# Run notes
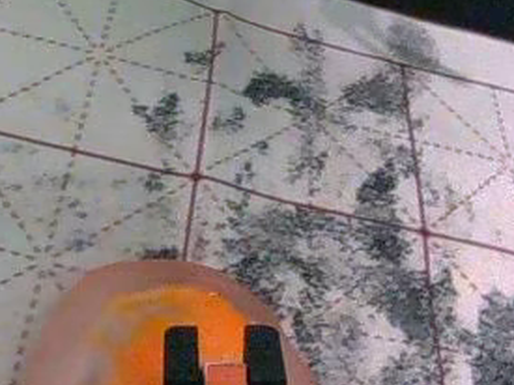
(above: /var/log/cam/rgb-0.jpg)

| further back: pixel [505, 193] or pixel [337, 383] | pixel [505, 193] |
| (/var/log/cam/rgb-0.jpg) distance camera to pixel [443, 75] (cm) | 37.9 |
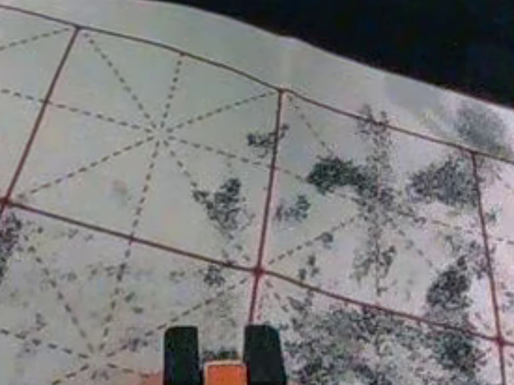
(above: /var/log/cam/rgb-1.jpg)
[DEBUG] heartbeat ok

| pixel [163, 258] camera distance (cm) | 27.6 |
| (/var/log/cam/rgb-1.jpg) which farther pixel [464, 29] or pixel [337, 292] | pixel [464, 29] |
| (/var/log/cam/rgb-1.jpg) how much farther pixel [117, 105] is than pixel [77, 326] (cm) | 6.1 |
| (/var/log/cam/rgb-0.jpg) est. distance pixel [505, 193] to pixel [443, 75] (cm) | 7.1 |
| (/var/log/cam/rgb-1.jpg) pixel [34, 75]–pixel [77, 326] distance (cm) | 11.7 |
